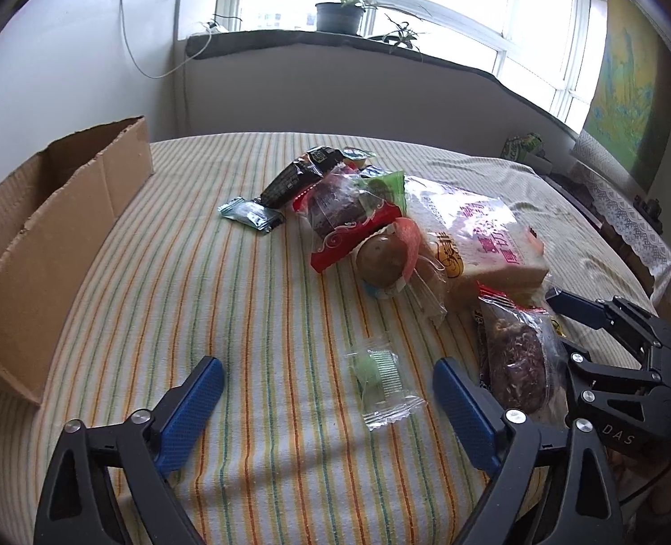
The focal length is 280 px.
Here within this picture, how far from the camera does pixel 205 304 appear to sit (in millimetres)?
123

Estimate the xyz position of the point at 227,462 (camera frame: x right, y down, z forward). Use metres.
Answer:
(-0.038, 0.066, 0.074)

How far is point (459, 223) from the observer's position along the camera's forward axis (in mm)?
140

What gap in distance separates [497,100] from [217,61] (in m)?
0.849

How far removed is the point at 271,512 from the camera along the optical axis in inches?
2.53

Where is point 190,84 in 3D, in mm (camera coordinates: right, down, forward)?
(-376, -500, 524)

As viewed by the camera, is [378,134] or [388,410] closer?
[388,410]

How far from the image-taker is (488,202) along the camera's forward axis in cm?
17.2

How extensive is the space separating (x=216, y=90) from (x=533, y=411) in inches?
32.21

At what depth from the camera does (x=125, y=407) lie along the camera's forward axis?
0.078 m

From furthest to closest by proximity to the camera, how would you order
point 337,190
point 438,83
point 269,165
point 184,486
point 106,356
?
point 438,83, point 269,165, point 337,190, point 106,356, point 184,486

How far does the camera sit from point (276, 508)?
66mm

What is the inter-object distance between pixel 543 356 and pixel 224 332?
0.142 meters

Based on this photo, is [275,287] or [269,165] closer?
[275,287]

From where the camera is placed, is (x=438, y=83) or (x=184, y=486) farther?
(x=438, y=83)

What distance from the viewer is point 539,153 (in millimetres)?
730

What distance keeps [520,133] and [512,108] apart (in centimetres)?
11.0

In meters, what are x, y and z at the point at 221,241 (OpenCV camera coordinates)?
(-0.069, -0.019, 0.158)

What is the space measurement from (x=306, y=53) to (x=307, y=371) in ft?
2.419

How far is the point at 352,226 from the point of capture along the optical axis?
0.456 feet

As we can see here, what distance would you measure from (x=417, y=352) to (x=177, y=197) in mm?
205

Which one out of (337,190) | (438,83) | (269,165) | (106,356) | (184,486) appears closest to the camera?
(184,486)

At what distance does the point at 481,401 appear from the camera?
0.246 ft
